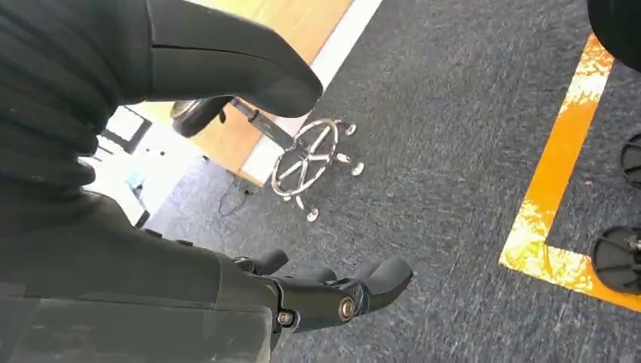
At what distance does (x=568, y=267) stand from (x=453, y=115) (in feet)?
1.457

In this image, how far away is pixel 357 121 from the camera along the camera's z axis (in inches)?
43.21

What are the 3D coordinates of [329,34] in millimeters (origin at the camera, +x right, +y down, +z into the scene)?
(40, -659, 1439)

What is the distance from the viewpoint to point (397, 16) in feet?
4.084

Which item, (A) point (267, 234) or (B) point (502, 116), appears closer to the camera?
(B) point (502, 116)

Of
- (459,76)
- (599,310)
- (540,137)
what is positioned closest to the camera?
(599,310)

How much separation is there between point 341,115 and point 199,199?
3.665 ft

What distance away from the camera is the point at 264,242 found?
3.788 feet

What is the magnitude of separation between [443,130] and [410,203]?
0.209m

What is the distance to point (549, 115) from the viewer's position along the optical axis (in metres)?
0.652

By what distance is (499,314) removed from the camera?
21.71 inches

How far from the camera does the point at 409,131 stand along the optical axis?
2.995ft

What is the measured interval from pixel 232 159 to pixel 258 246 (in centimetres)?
42.9

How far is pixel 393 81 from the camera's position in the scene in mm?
1072

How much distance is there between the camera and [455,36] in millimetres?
965

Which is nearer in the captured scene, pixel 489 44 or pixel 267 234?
pixel 489 44

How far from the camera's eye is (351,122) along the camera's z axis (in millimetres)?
1122

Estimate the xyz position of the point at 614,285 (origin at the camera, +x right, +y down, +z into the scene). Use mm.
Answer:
(414, 143, 456)

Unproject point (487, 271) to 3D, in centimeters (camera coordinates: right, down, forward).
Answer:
(30.6, 16.1, 59.8)

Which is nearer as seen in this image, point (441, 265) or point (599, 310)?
point (599, 310)

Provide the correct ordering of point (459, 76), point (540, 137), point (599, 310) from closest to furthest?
point (599, 310) → point (540, 137) → point (459, 76)

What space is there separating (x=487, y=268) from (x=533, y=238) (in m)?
0.093

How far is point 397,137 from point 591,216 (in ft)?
1.642
